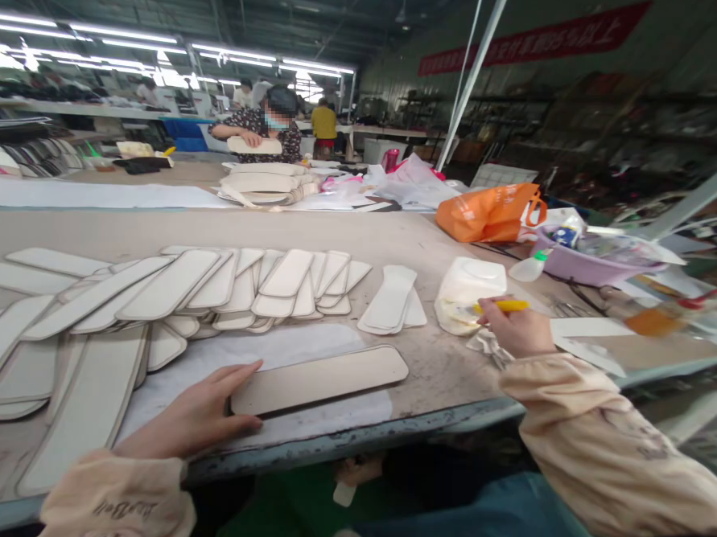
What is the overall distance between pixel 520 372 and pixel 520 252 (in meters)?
0.72

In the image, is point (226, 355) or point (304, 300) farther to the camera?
point (304, 300)

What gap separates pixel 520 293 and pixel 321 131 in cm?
539.2

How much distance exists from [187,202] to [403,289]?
0.89 metres

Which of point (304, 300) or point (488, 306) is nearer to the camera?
point (488, 306)

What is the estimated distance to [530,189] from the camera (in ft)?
2.74

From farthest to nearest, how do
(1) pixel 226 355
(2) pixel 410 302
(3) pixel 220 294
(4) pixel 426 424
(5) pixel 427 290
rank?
1. (5) pixel 427 290
2. (2) pixel 410 302
3. (3) pixel 220 294
4. (1) pixel 226 355
5. (4) pixel 426 424

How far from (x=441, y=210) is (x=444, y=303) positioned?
64.3cm

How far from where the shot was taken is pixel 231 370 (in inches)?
12.11

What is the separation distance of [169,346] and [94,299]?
0.15 metres

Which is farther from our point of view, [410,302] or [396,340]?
[410,302]

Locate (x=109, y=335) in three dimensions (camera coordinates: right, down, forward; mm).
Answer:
(-353, 126, 331)

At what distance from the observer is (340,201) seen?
112.3 cm

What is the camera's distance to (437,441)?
711 millimetres

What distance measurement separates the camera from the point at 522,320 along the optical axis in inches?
12.96

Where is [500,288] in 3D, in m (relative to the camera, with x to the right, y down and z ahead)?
(0.264, 0.051, 0.473)

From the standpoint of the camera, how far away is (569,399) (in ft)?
0.82

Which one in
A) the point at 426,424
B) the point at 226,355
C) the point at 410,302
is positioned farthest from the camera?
the point at 410,302

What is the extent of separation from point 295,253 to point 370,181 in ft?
3.58

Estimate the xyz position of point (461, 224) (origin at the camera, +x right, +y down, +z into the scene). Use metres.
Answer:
(0.343, -0.194, 0.865)

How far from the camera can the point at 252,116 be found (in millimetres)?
1460

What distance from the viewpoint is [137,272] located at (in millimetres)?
437

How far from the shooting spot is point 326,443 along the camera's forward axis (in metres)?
0.29
